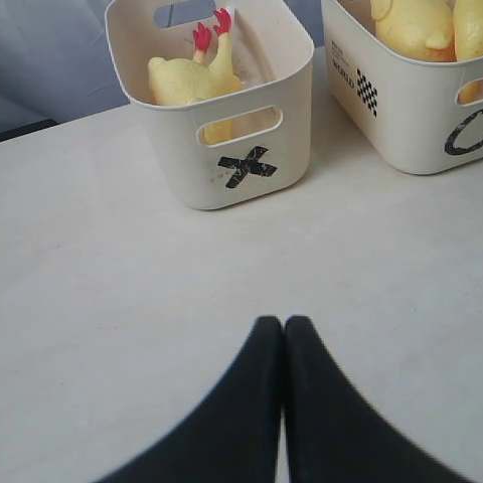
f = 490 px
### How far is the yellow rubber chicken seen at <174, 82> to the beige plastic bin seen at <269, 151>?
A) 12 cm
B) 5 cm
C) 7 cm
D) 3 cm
A) 12 cm

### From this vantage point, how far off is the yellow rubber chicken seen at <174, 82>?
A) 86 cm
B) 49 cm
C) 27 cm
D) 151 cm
B) 49 cm

